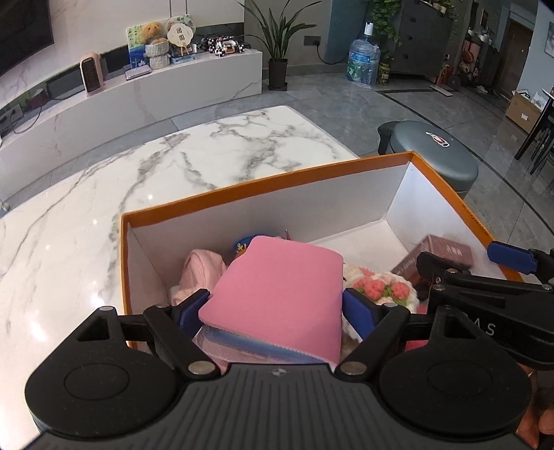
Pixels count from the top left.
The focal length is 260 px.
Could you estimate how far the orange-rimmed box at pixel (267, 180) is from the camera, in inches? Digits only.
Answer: 7.6
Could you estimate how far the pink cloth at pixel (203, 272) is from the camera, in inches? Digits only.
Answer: 7.1
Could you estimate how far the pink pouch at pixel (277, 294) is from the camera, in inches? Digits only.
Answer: 5.1
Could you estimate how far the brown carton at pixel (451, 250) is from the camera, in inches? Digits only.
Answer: 7.3
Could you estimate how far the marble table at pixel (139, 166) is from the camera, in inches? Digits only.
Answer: 14.7
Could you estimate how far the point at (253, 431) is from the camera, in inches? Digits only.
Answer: 1.6
